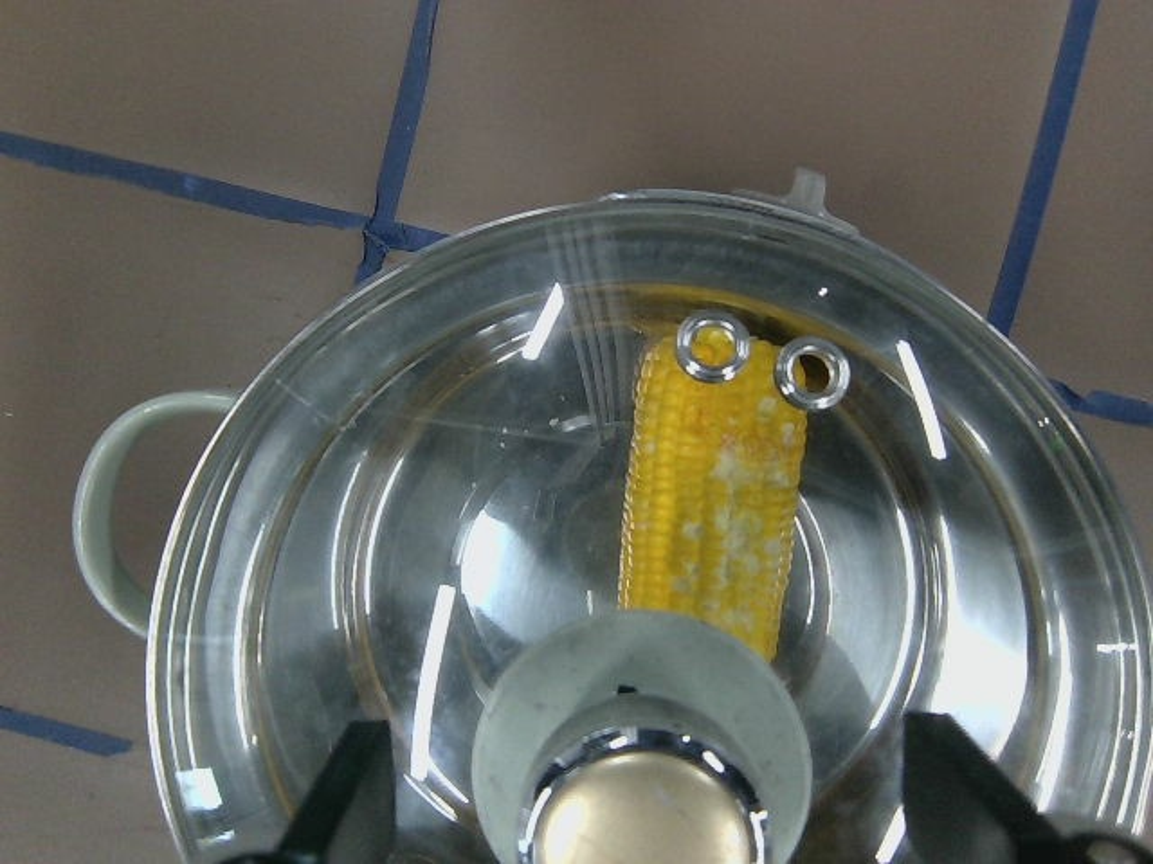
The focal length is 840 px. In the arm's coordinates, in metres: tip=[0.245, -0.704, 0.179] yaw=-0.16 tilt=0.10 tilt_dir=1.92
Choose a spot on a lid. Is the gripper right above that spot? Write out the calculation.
Lid: pixel (402, 512)
Spot straight below the gripper: (641, 733)
Error right in the picture: about -0.078 m
Error up in the picture: about 0.029 m
Picture right, in the arm's axes = (cos(yaw), sin(yaw)) = (cos(-0.16), sin(-0.16)) = (0.987, -0.159)
Picture up, in the arm's axes = (-sin(yaw), cos(yaw)) = (0.159, 0.987)
Move = error right * picture right + error up * picture up = -0.078 * (0.987, -0.159) + 0.029 * (0.159, 0.987) = (-0.072, 0.041) m
Goal = tip + move = (0.245, -0.704) + (-0.072, 0.041) = (0.173, -0.663) m
Length of the move = sqrt((-0.072)^2 + 0.041^2) = 0.083 m
Lined up (within 0.02 m)? 0.083 >= 0.02, so no
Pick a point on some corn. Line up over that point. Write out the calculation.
Corn: pixel (717, 449)
Spot straight below the gripper: (641, 733)
Error right in the picture: about 0.023 m
Error up in the picture: about 0.050 m
Picture right, in the arm's axes = (cos(yaw), sin(yaw)) = (cos(-0.16), sin(-0.16)) = (0.987, -0.159)
Picture up, in the arm's axes = (-sin(yaw), cos(yaw)) = (0.159, 0.987)
Move = error right * picture right + error up * picture up = 0.023 * (0.987, -0.159) + 0.050 * (0.159, 0.987) = (0.031, 0.046) m
Goal = tip + move = (0.245, -0.704) + (0.031, 0.046) = (0.276, -0.658) m
Length of the move = sqrt(0.031^2 + 0.046^2) = 0.055 m
Already lined up (within 0.02 m)? 0.055 >= 0.02, so no
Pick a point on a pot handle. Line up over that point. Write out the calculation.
Pot handle: pixel (118, 593)
Spot straight below the gripper: (641, 733)
Error right in the picture: about -0.136 m
Error up in the picture: about 0.016 m
Picture right, in the arm's axes = (cos(yaw), sin(yaw)) = (cos(-0.16), sin(-0.16)) = (0.987, -0.159)
Picture up, in the arm's axes = (-sin(yaw), cos(yaw)) = (0.159, 0.987)
Move = error right * picture right + error up * picture up = -0.136 * (0.987, -0.159) + 0.016 * (0.159, 0.987) = (-0.132, 0.037) m
Goal = tip + move = (0.245, -0.704) + (-0.132, 0.037) = (0.113, -0.667) m
Length of the move = sqrt((-0.132)^2 + 0.037^2) = 0.137 m
Already lined up (within 0.02 m)? 0.137 >= 0.02, so no
